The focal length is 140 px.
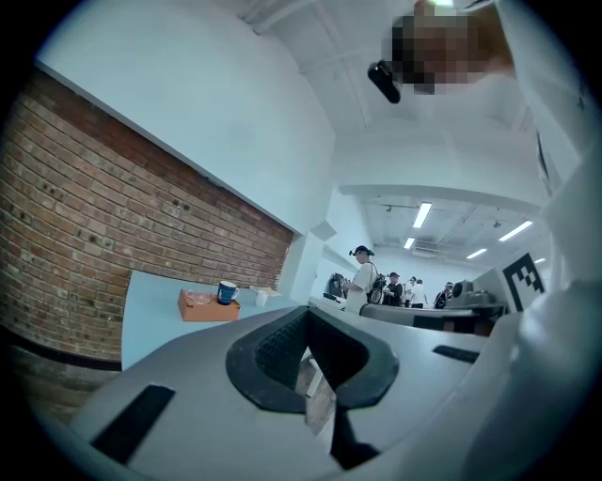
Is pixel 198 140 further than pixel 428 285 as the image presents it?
No

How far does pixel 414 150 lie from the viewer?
1.201 meters

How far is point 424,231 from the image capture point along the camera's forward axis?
352.4cm

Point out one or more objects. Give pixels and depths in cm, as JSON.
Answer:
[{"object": "tray", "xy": [206, 308], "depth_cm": 45.0}]

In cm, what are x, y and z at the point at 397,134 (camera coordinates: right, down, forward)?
(118.2, -133.3, 136.6)

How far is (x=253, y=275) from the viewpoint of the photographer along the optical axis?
3.903ft

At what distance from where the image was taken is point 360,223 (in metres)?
3.457

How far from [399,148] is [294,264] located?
1.781 meters

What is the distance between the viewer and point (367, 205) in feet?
11.147

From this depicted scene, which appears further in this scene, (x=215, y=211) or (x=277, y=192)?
(x=277, y=192)

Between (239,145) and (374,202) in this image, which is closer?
(239,145)

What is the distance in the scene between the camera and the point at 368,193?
1561 mm

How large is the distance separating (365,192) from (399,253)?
464.2cm

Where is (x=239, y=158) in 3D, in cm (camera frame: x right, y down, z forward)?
(-41.1, -51.9, 78.8)

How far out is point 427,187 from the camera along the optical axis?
1078mm

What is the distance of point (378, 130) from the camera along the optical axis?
60.33 inches

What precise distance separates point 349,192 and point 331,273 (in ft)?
5.407

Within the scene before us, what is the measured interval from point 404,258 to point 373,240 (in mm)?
1418
